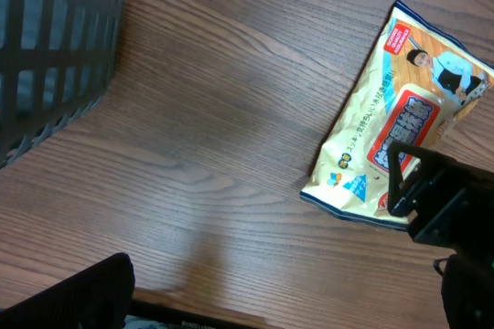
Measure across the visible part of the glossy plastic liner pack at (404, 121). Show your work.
True size ~ 22.7 cm
Edge pixels: (353, 220), (450, 36)
Size in pixels = sqrt((450 - 353)**2 + (220 - 36)**2) = 208 px
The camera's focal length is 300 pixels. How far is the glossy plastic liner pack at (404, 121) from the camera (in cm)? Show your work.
Depth = focal length * true size / size in pixels = 300 * 22.7 / 208 = 32.7 cm
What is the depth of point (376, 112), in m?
0.321
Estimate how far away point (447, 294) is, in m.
0.086
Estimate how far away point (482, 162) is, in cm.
38.3
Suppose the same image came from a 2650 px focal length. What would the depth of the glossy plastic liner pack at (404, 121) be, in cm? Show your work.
Depth = focal length * true size / size in pixels = 2650 * 22.7 / 208 = 289.2 cm
